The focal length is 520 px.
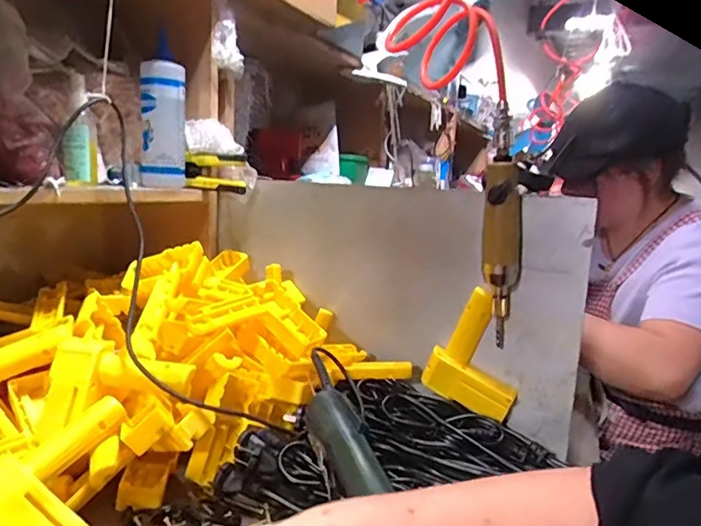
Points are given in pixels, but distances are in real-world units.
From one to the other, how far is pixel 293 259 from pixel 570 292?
40.8cm

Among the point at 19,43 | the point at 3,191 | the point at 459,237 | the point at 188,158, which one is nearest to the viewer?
the point at 3,191

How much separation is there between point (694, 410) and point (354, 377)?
72.6 cm

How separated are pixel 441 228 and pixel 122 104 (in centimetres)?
49.9

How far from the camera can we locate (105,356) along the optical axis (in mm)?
540

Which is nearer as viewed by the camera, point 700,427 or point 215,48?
point 215,48

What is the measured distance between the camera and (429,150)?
1850 mm

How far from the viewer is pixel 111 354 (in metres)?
0.540

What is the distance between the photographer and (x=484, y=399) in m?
0.641

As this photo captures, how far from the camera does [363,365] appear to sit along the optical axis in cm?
66.4

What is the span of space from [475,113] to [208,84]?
1.850 meters

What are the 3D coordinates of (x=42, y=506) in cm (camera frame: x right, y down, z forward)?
(-25.4, 20.1, 42.7)

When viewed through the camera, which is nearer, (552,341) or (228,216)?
(552,341)

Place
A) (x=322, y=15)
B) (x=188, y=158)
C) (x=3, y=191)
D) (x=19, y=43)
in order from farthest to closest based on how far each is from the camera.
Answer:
(x=322, y=15), (x=188, y=158), (x=19, y=43), (x=3, y=191)

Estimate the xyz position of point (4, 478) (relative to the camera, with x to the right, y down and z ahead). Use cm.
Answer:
(-28.4, 17.7, 42.6)

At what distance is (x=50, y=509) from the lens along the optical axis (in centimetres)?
42.9

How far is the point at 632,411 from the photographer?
39.40 inches

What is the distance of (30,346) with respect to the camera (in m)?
0.563

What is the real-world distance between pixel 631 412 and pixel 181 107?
38.56 inches

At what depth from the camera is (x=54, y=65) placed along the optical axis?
2.135ft

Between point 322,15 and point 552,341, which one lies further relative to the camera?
point 322,15

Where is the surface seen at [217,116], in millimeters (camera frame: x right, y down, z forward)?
(-207, -228, 807)

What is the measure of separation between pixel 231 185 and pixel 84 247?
33.0 cm
